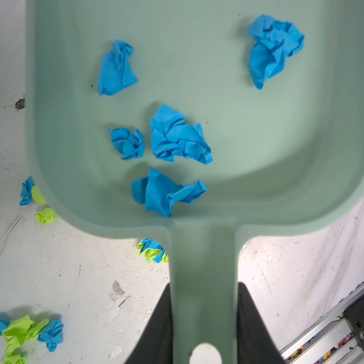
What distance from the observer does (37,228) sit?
0.901 ft

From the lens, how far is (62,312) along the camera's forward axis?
0.270 metres

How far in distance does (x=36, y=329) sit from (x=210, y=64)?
0.313 m

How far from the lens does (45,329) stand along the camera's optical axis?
0.253 metres

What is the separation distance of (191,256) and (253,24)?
102 millimetres

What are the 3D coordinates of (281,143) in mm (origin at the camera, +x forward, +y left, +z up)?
(100, -52, 19)

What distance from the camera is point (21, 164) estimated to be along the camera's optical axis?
10.97 inches

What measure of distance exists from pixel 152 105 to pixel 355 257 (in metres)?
0.360

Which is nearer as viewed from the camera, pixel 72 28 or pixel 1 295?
pixel 72 28

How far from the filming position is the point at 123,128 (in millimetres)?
110

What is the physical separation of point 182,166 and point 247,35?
0.069m

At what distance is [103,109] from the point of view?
0.111m

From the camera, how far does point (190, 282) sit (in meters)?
0.077

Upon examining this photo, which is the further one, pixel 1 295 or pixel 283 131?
pixel 1 295

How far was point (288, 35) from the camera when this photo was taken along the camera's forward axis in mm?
89

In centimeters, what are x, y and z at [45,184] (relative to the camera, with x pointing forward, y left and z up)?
(8.7, 5.2, -0.1)

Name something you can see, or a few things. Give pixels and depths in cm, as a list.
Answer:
- pale green dustpan (267, 126): 10.1 cm

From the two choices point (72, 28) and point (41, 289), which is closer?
point (72, 28)
